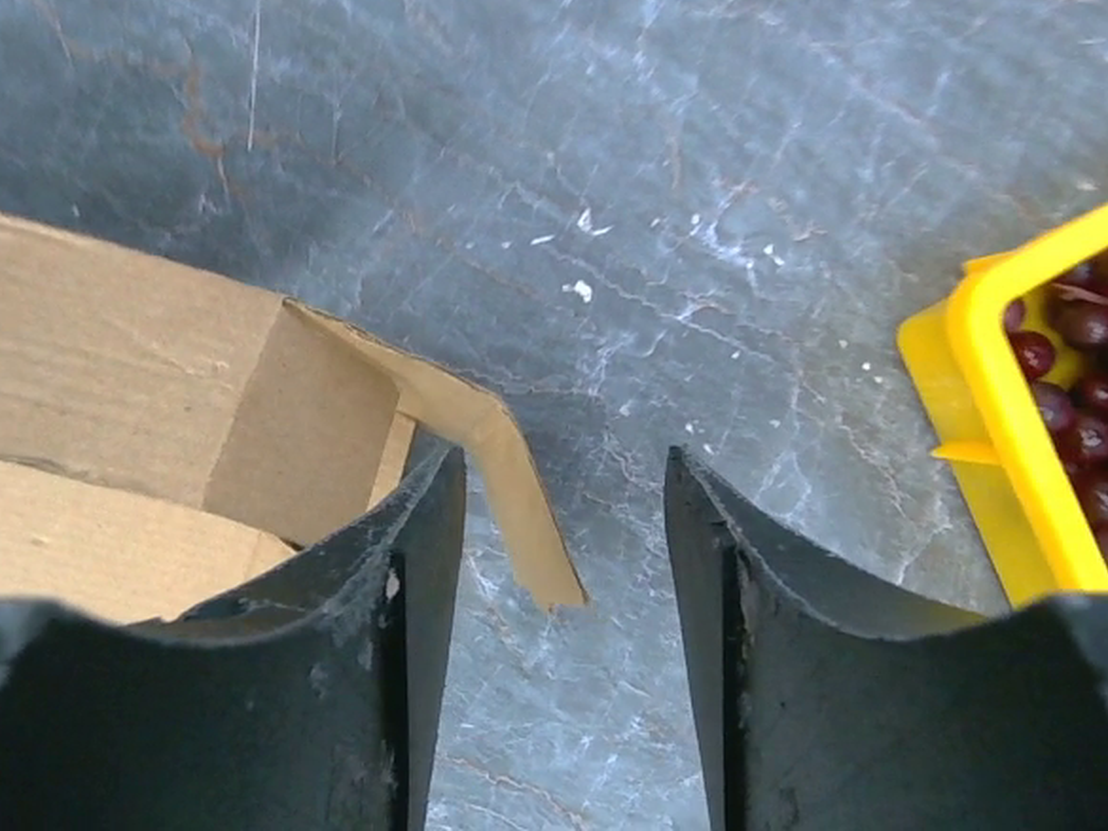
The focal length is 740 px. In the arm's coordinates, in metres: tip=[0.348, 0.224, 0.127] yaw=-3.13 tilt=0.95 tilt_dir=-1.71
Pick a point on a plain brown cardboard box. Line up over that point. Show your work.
Plain brown cardboard box: at (175, 419)
Going straight down, the gripper lands at: (497, 446)
Error right in the image ≈ -0.077 m
Error up in the image ≈ 0.010 m
Image right, in the arm's axes = (cos(yaw), sin(yaw)) = (cos(-3.13), sin(-3.13)) = (-1.000, -0.012)
Image up, in the arm's axes = (-sin(yaw), cos(yaw)) = (0.012, -1.000)
Move = error right × image right + error up × image up = -0.077 × (-1.000, -0.012) + 0.010 × (0.012, -1.000) = (0.077, -0.009) m
Target = tip + move = (0.348, 0.224) + (0.077, -0.009) = (0.425, 0.215) m
Distance to move = √(0.077² + (-0.009)²) = 0.078 m
Lined up to begin with (within 0.02 m)? 0.078 ≥ 0.02, so no
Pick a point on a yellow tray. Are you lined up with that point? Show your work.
Yellow tray: at (997, 443)
Going straight down, the gripper lands at: (497, 446)
Error right in the image ≈ 0.156 m
Error up in the image ≈ 0.000 m
Image right, in the arm's axes = (cos(yaw), sin(yaw)) = (cos(-3.13), sin(-3.13)) = (-1.000, -0.012)
Image up, in the arm's axes = (-sin(yaw), cos(yaw)) = (0.012, -1.000)
Move = error right × image right + error up × image up = 0.156 × (-1.000, -0.012) + 0.000 × (0.012, -1.000) = (-0.156, -0.002) m
Target = tip + move = (0.348, 0.224) + (-0.156, -0.002) = (0.192, 0.222) m
Distance to move = √((-0.156)² + (-0.002)²) = 0.156 m
Lined up (within 0.02 m)? 0.156 ≥ 0.02, so no
